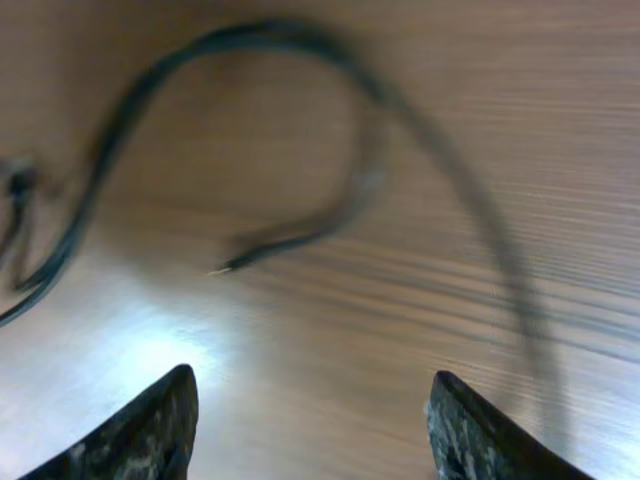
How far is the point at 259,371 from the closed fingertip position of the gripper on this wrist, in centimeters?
18.5

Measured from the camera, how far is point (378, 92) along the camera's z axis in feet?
0.68

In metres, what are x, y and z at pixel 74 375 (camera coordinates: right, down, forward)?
(-0.199, 0.109, 0.346)

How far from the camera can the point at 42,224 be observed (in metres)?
0.33

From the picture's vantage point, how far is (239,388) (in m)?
0.28

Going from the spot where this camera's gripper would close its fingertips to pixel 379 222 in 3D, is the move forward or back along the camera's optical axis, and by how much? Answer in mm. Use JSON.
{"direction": "forward", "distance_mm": 126}

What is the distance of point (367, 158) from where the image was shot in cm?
21.7

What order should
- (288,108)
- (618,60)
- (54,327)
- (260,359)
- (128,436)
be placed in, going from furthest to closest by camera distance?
(54,327), (260,359), (288,108), (618,60), (128,436)

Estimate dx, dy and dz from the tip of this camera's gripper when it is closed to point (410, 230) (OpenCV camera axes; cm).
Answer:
(4.6, -3.9, 12.0)

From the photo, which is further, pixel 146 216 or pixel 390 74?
pixel 146 216

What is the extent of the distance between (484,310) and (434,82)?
0.360 ft

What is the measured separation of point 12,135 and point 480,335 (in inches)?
13.73

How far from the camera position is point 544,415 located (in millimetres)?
207

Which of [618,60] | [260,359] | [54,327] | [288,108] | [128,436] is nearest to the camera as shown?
[128,436]

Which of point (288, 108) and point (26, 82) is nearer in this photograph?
point (288, 108)

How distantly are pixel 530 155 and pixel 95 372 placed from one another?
335 millimetres

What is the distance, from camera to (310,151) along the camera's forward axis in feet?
0.75

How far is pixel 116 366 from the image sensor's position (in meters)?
0.32

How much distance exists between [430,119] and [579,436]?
0.16 m

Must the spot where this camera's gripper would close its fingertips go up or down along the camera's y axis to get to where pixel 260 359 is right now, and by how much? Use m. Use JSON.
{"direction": "down", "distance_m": 0.039}

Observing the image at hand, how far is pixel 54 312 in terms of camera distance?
340 mm

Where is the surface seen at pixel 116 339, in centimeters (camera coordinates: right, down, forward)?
(-15.0, 7.3, 31.6)

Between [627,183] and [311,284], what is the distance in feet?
0.51

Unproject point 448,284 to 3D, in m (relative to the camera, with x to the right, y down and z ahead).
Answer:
(0.063, 0.022, 0.213)

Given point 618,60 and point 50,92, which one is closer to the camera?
point 618,60

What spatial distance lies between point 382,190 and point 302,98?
2.50 inches

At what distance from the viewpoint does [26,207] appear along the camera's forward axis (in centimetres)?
32.8
